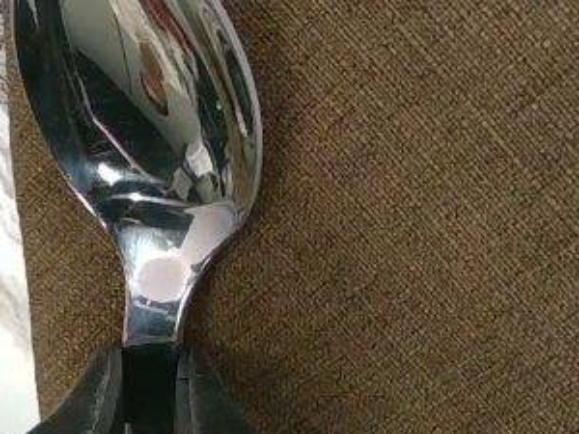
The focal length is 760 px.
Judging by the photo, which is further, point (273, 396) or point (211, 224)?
point (273, 396)

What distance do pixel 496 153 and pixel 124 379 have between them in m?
0.07

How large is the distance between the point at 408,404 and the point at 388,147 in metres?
0.05

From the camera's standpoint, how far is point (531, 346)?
0.13 metres

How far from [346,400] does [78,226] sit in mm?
61

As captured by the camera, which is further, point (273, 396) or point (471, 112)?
point (273, 396)

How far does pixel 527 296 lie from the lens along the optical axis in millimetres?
129

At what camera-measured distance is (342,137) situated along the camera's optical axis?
0.13m

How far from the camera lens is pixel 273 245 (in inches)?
5.43

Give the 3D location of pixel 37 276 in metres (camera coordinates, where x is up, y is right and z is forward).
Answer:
(-0.012, -0.052, 0.151)

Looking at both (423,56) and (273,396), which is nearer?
(423,56)

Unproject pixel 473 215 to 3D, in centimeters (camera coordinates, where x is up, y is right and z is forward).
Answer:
(0.0, 2.9, 12.8)

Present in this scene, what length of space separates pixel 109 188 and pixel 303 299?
0.135 feet

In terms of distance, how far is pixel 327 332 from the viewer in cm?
13.9

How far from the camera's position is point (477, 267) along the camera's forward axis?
0.13 meters

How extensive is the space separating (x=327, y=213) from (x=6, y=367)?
0.08 meters

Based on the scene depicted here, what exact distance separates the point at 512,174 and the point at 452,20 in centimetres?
2.6

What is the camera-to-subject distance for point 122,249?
12.8 cm

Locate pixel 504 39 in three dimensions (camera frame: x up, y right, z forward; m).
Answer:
(0.026, 0.032, 0.120)

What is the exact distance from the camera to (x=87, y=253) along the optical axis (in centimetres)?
14.4

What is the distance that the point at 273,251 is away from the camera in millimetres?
138
